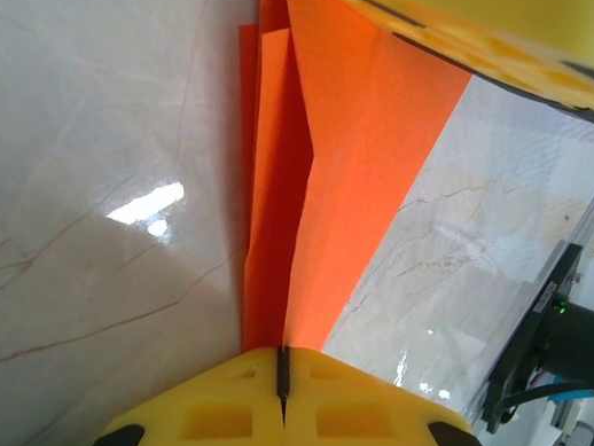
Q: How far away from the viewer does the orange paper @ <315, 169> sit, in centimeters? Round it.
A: In camera coordinates, the orange paper @ <315, 169> has a depth of 8 cm.
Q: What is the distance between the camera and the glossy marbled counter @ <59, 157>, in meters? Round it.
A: Along the camera's viewing axis, the glossy marbled counter @ <59, 157> is 0.05 m out.
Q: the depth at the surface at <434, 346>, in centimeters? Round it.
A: The estimated depth of the surface at <434, 346> from the camera is 20 cm.
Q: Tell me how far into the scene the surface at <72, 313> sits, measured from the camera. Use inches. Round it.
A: From the viewpoint of this photo, the surface at <72, 313> is 2 in away.
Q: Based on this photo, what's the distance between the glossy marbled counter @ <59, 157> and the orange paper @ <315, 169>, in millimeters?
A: The distance from the glossy marbled counter @ <59, 157> to the orange paper @ <315, 169> is 45 mm.
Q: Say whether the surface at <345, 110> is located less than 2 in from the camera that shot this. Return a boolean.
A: false
